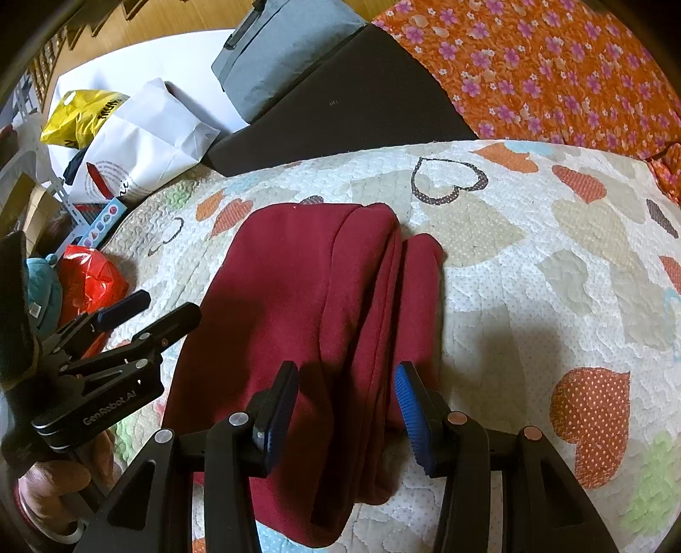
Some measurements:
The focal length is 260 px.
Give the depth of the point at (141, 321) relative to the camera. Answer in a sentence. Relative to the camera, the point at (141, 321) sits at a depth of 32.5 centimetres.
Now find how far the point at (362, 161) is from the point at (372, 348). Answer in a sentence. In the real scene, the point at (372, 348) and the point at (362, 161) are separated by 35.2 centimetres, point to point.
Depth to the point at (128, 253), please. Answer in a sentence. The point at (128, 253) lies at roughly 47.0 centimetres from the camera.
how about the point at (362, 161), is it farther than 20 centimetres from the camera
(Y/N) Y
